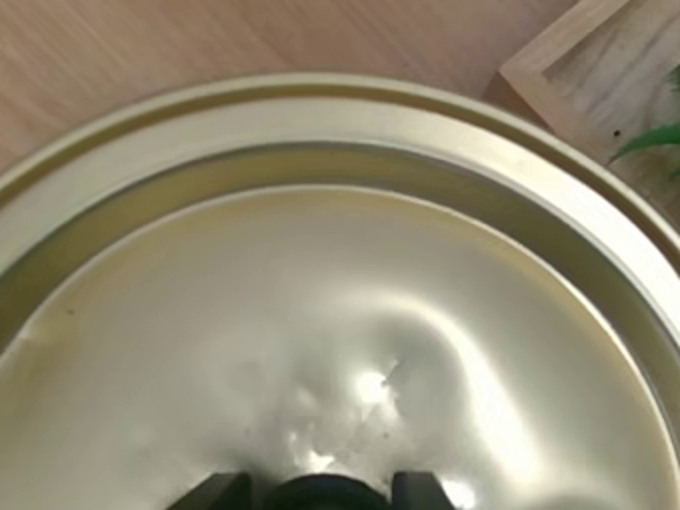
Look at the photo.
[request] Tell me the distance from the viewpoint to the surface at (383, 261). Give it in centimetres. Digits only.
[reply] 14.0
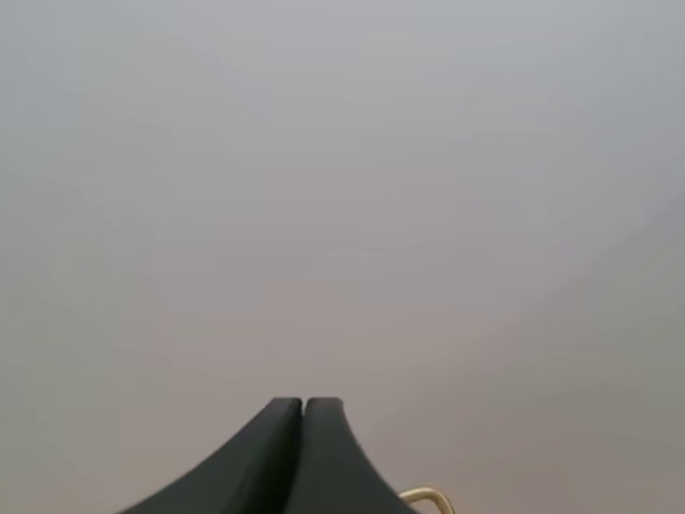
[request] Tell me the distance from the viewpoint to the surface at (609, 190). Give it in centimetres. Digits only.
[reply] 44.7
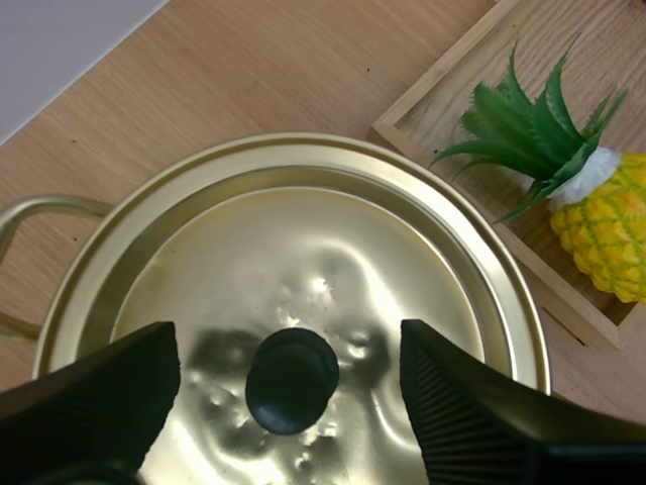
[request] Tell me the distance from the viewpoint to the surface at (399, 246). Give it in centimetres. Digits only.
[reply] 14.3
